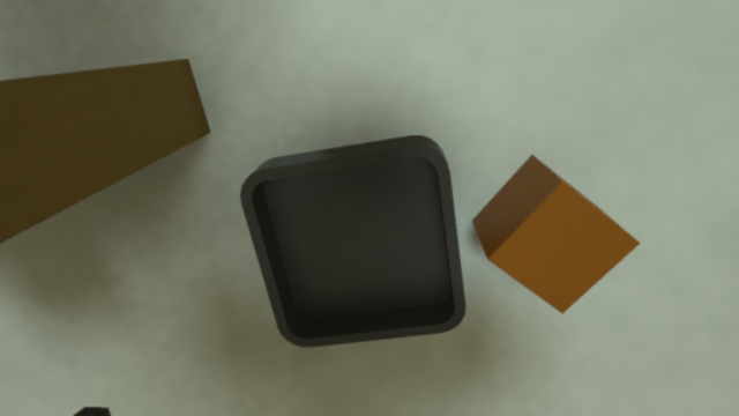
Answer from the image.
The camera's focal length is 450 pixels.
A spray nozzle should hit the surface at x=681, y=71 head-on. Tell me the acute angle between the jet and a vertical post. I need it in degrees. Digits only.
0
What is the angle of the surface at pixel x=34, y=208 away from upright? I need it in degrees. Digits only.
0
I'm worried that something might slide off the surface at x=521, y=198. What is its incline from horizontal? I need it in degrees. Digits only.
90
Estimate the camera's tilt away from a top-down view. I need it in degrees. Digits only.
21
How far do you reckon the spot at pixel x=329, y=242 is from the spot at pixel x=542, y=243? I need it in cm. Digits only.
10
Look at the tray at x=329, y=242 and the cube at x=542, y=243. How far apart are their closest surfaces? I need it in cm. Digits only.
1
